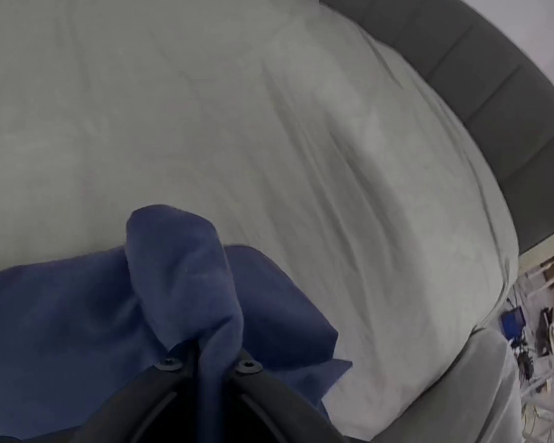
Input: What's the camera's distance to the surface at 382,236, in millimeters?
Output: 320
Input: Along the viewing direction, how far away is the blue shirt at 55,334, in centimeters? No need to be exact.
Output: 13
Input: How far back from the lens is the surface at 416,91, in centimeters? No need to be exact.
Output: 61
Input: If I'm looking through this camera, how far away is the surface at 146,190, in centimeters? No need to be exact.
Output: 21
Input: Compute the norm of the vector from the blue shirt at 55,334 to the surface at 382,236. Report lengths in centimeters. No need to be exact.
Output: 32
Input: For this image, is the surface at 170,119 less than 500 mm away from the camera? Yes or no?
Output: Yes
